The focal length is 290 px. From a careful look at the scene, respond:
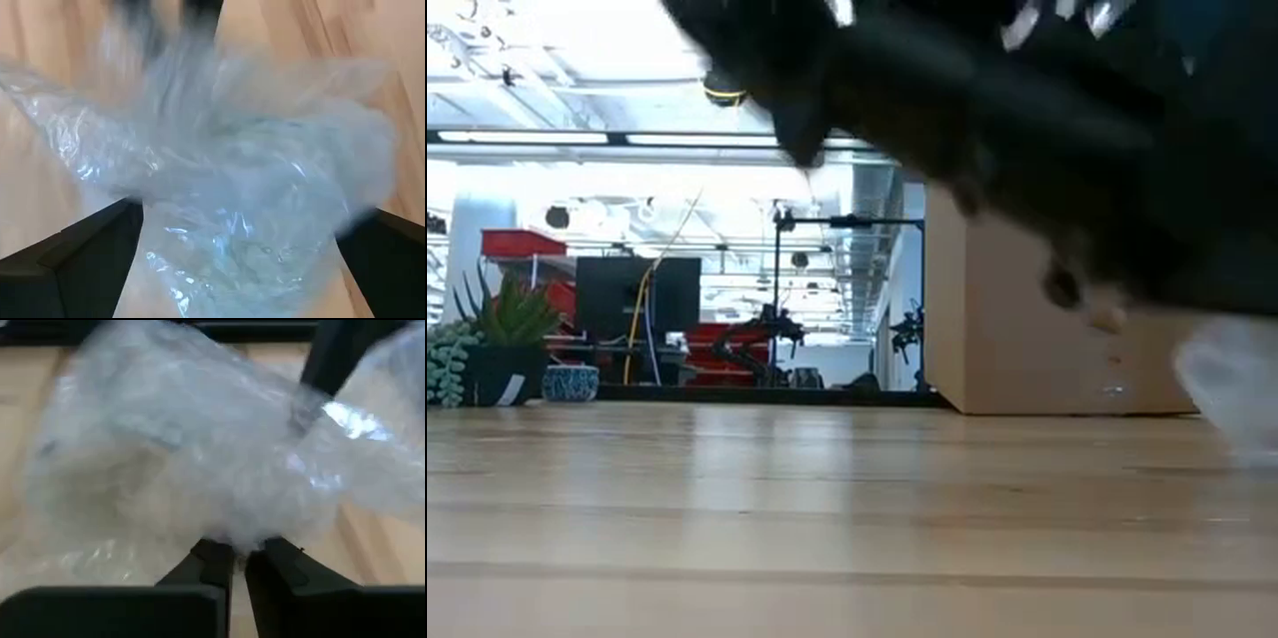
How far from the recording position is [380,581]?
0.563ft

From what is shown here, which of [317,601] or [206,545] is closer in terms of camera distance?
[317,601]

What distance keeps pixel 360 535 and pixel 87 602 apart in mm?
196

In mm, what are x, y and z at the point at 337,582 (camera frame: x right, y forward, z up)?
(27, 60, -22)

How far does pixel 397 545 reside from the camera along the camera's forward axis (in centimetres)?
18.7

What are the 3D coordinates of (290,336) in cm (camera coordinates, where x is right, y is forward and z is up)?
(8.9, 32.5, 16.1)

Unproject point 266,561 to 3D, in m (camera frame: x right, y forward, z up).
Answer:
(0.013, 0.072, -0.021)

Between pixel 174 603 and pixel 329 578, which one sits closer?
pixel 174 603

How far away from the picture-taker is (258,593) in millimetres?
79

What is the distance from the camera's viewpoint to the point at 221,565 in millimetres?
67

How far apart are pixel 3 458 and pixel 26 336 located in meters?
0.17

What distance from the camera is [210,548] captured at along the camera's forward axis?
0.249ft

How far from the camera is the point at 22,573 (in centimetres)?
16.8

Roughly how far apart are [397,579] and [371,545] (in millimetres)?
24

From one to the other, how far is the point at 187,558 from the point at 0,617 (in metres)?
0.04

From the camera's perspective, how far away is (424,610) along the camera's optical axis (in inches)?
1.36

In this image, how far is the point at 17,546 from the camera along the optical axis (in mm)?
179

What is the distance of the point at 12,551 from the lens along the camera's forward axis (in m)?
0.18

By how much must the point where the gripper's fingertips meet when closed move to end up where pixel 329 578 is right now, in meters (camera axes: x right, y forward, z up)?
(0.015, -0.048, -0.001)

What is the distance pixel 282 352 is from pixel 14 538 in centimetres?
30.4

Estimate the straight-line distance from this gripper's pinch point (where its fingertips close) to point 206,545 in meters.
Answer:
0.03

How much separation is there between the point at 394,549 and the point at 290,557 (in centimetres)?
15.3
